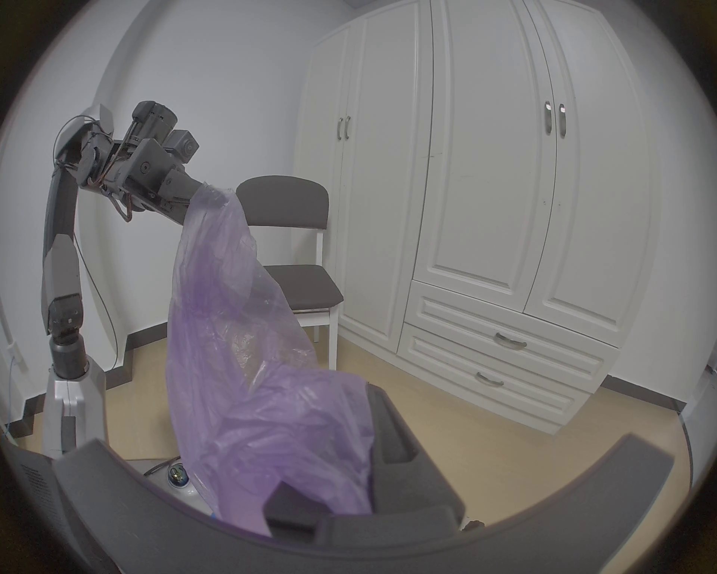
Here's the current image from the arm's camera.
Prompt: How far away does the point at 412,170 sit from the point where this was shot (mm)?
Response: ~601 millimetres

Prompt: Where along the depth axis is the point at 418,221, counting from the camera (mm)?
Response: ~640 millimetres

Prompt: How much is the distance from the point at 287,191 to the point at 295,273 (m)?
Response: ~0.336 metres

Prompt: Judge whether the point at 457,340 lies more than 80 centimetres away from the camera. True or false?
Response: False

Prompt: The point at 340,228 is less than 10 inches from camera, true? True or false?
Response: False

